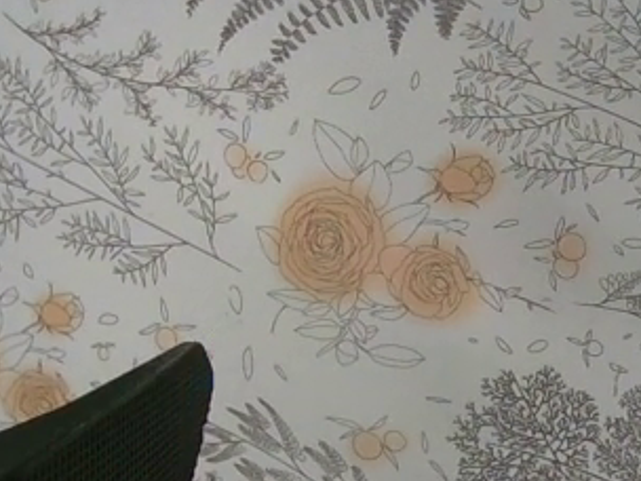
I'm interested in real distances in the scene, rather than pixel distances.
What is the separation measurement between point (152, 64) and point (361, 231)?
0.338 feet

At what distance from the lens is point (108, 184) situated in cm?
33.9

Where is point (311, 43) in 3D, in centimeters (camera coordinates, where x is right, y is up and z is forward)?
(-0.3, 7.2, 30.8)

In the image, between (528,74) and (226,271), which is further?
(226,271)

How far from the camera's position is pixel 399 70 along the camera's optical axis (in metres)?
0.298

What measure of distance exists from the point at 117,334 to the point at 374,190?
0.120 m

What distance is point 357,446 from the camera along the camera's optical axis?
0.313 m

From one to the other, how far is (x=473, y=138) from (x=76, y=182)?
0.519ft

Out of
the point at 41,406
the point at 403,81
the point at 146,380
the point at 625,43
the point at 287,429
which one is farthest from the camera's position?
the point at 41,406

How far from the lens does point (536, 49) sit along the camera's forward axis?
28.1cm

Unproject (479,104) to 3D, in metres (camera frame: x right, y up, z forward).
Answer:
(0.056, 0.048, 0.289)

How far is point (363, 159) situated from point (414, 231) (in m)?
0.032

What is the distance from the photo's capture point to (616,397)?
280 mm

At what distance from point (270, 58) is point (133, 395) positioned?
0.698 feet

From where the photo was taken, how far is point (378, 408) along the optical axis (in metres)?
0.309

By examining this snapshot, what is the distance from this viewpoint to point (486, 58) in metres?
0.287

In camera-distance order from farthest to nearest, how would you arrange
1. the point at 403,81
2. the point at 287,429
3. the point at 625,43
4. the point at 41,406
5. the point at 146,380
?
the point at 41,406 > the point at 287,429 > the point at 403,81 > the point at 625,43 > the point at 146,380

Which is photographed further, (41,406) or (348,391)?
(41,406)

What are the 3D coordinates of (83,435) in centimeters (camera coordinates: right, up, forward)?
(-2.8, -2.4, 10.5)

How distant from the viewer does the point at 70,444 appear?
102mm

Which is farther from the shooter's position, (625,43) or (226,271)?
(226,271)

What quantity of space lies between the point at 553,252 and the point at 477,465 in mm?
83

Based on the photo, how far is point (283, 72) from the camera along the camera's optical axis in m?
0.312
